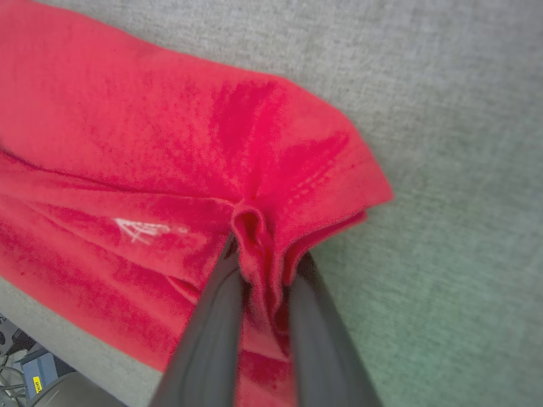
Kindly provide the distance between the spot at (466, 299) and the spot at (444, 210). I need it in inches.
1.1
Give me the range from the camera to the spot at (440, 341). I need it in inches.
3.2
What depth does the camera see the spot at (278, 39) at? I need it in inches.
3.1
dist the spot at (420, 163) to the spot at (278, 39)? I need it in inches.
2.1
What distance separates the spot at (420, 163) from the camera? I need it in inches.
3.0
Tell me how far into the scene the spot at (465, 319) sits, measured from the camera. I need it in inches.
3.1
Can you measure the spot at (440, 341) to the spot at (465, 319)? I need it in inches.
0.4
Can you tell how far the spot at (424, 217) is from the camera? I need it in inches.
3.0
